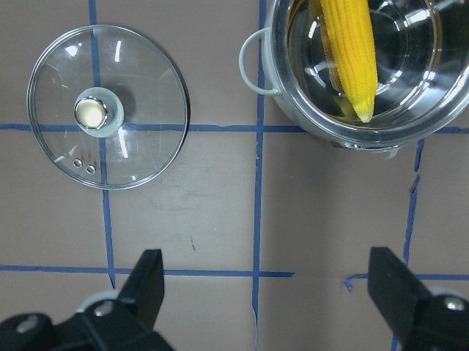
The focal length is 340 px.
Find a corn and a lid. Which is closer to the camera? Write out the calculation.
Corn: pixel (352, 51), depth: about 39.8 cm
Lid: pixel (107, 107), depth: about 46.2 cm
Compare the depths: 39.8 < 46.2
Answer: corn
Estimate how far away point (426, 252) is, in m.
0.549
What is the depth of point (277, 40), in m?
0.363
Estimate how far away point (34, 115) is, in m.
0.511
